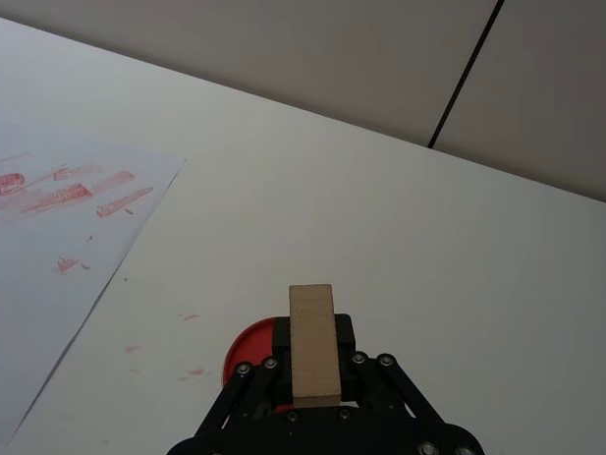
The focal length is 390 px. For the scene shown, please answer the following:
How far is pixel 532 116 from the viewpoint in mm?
356

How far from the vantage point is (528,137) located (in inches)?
14.60

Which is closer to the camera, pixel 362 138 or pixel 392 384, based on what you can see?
pixel 392 384

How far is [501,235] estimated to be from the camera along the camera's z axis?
32.3cm

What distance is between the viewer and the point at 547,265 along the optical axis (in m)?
0.310

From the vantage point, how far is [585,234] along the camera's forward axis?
0.338m

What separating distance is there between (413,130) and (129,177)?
0.274m

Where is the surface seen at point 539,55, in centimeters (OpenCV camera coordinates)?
(20.0, -14.5, 32.2)

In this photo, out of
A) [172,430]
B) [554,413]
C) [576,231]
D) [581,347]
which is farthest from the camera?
[576,231]

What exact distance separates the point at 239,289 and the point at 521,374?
192 mm

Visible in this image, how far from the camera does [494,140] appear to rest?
0.382 m

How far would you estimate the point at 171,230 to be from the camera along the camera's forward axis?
0.273 m

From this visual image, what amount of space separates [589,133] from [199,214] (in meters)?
0.358

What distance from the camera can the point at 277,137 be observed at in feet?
1.143

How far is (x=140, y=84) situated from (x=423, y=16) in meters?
0.262

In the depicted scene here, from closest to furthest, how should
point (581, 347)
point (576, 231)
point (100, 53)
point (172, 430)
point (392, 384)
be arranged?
point (392, 384) < point (172, 430) < point (581, 347) < point (576, 231) < point (100, 53)

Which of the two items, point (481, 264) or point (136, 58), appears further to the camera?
point (136, 58)

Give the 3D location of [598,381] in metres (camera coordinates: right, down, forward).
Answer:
(0.199, 0.104, 0.256)

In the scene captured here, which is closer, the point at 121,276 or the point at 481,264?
the point at 121,276

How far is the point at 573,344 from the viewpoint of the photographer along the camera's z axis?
10.64 inches

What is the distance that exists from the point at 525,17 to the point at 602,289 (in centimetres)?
22.7

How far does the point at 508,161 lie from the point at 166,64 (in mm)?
373

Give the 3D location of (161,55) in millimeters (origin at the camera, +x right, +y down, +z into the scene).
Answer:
(-150, -182, 406)
